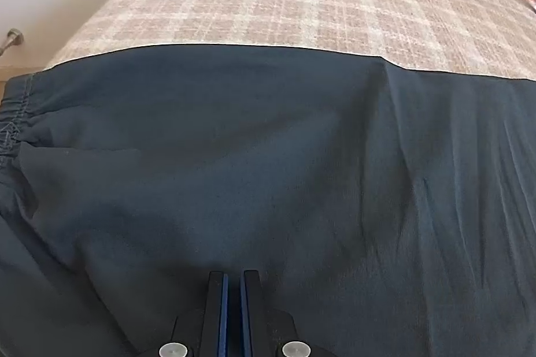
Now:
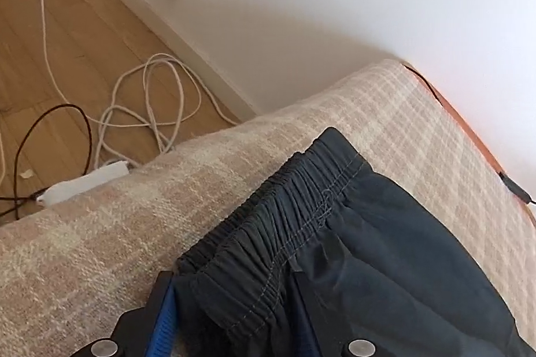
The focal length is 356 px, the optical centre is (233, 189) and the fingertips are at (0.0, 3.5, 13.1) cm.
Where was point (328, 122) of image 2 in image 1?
[62, 56]
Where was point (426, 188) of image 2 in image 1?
[198, 19]
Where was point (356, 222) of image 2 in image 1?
[42, 119]
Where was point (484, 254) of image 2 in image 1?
[319, 22]
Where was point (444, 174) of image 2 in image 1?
out of view
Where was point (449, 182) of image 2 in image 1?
out of view
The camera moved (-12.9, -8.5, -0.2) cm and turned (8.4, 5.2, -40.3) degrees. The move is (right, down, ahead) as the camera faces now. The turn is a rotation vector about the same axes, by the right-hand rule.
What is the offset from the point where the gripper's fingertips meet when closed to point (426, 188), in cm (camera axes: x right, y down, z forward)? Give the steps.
Match in image 1: (198, 19)
Lens distortion: too large to triangulate
Depth by eye ≈ 25.9 cm
Right of the camera ≈ 15.7 cm
Down from the camera ≈ 0.0 cm
From the fingertips = (right, down, depth) − fingertips = (15.7, 0.0, 25.9) − (0.0, 3.5, 13.1) = (15.7, -3.5, 12.8) cm
Between the fingers? no
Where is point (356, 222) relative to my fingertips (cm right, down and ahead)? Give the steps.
Match in image 1: (42, 119)
Lens distortion: significant, but it mostly cancels in the depth
Without the rotation = (42, 119) rotated by (-8.4, -5.2, 40.3) degrees = (85, 49)
Shift in x = 85 − 356 = -271 px
Pixels from centre = 85 − 233 = -148 px
Depth = (focal length × move right − pixels from centre × move ahead) ÷ shift = (356 × (-12.9) − (-148) × (-0.2)) ÷ (-271) = (-4592.4 − 29.6) ÷ (-271) = -4622 ÷ (-271) = 17.1 cm
Right of the camera ≈ 6.2 cm
Down from the camera ≈ 1.7 cm
From the fingertips = (right, down, depth) − fingertips = (6.2, 1.7, 17.1) − (0.0, 3.5, 13.1) = (6.2, -1.8, 4.0) cm
Between the fingers? no
